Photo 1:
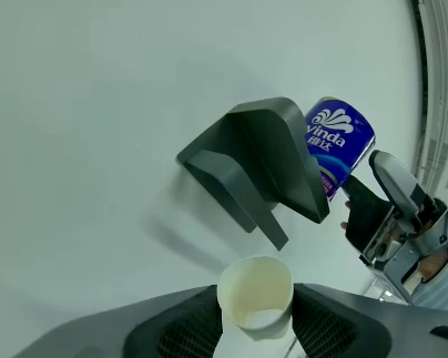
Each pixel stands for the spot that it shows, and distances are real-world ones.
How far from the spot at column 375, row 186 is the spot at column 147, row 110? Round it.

It's about 30 in.

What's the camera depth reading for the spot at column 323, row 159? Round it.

It's 7 in away.

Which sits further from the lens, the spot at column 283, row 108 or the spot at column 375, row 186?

The spot at column 375, row 186 is the farther one.

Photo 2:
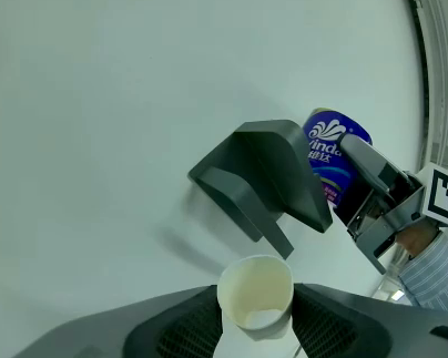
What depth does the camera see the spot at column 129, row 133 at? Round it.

Approximately 7 in.

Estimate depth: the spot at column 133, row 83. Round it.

I'd estimate 6 in.

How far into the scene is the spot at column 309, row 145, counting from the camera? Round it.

It's 6 in away.

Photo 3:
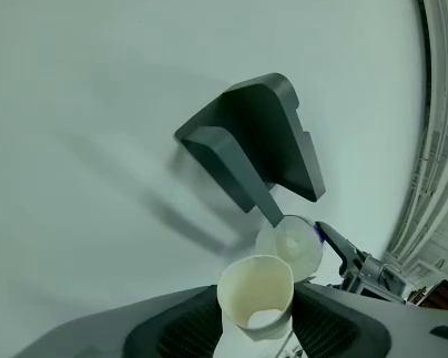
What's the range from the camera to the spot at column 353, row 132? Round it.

Roughly 14 in.

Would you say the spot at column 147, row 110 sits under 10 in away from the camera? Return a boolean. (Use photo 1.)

True

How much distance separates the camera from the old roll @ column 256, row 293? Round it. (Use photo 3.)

It's about 4 in away.

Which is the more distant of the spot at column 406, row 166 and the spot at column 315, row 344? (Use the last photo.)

Farther: the spot at column 406, row 166

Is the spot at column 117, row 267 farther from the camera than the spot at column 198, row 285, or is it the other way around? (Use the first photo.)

The spot at column 198, row 285, by depth.

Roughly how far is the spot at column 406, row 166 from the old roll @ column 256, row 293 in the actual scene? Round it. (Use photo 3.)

About 60 in, straight-line.

